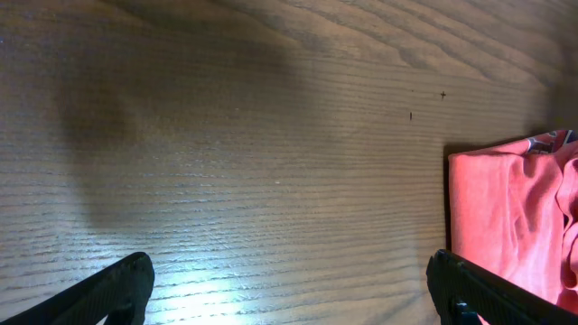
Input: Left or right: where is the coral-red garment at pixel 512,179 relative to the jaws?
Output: Right
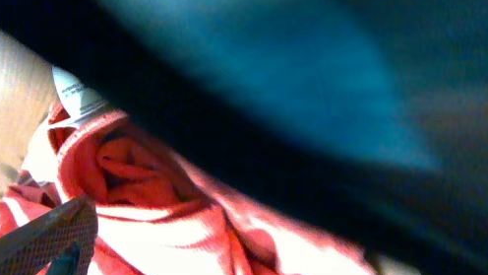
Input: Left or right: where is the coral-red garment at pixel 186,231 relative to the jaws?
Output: Left
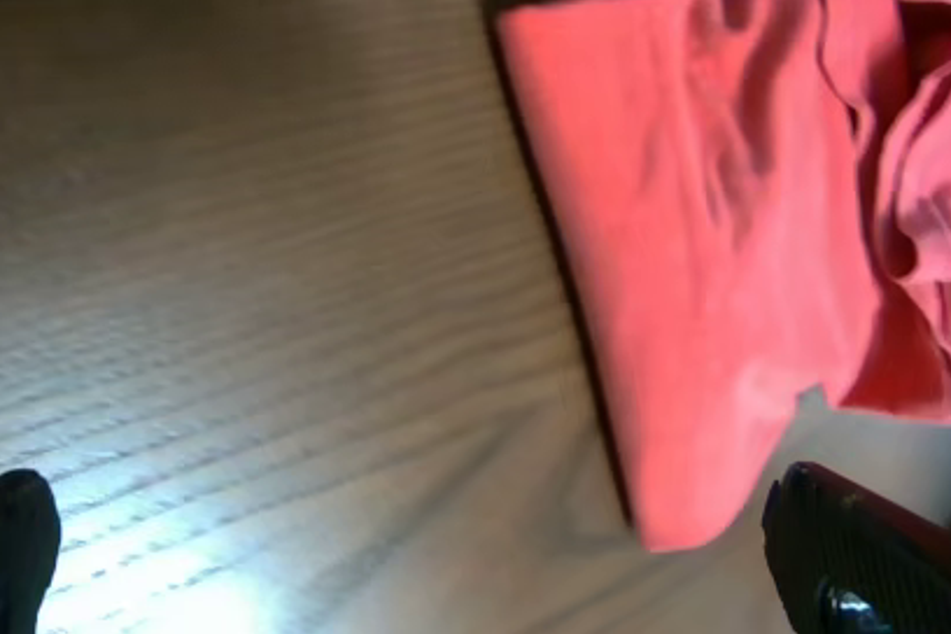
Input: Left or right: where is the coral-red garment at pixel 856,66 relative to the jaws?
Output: Right
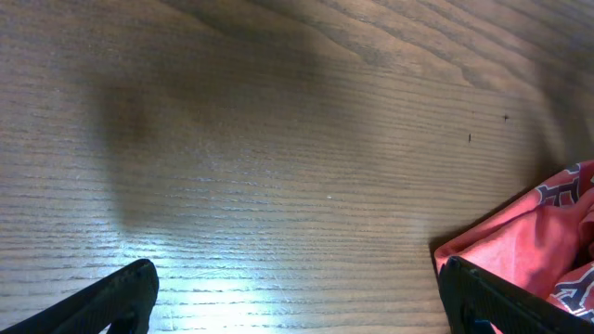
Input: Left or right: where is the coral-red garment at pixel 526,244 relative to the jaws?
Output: Right
